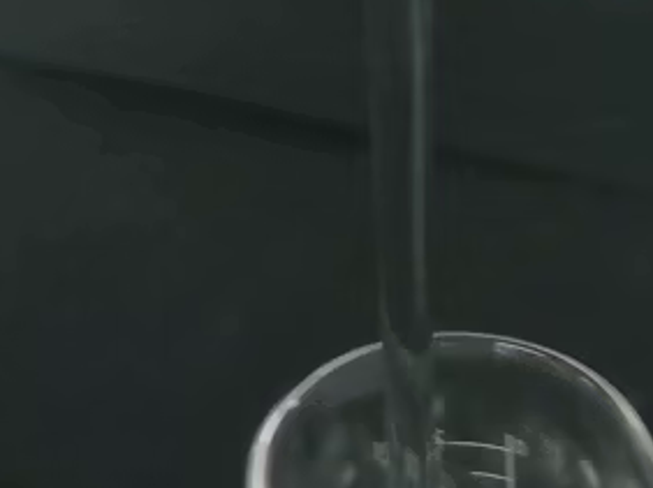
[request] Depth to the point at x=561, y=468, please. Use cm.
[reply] 26.8 cm
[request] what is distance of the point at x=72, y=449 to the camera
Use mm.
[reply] 387 mm
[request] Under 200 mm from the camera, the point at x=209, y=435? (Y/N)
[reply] N
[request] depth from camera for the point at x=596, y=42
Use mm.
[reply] 523 mm
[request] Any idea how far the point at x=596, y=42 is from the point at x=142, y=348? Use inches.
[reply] 8.3 in
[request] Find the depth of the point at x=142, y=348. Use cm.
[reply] 41.7 cm
